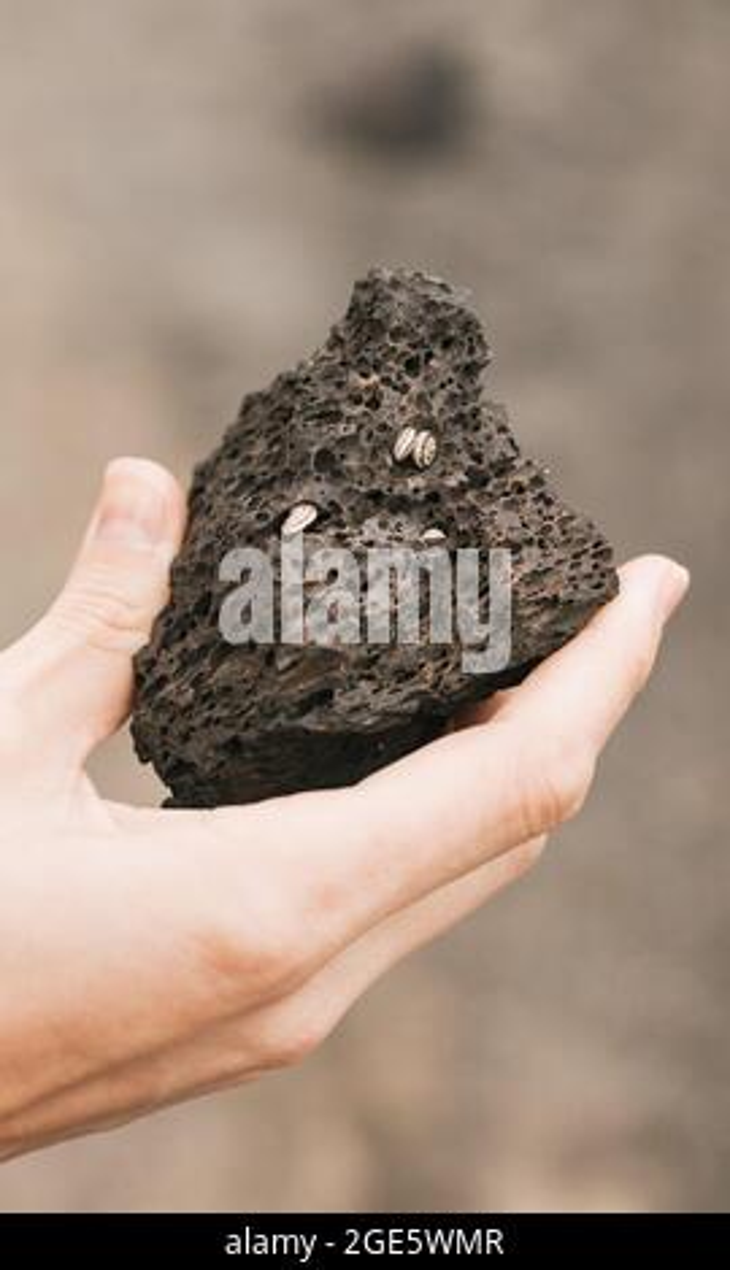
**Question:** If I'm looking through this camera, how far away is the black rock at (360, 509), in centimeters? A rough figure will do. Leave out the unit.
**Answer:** 54

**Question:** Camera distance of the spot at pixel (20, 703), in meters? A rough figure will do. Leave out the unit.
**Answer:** 0.52

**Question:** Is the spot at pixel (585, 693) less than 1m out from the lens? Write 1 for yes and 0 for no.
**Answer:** 1

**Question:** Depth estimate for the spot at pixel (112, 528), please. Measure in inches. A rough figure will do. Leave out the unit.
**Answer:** 22

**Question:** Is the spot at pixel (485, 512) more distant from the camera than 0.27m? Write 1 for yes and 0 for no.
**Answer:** 1

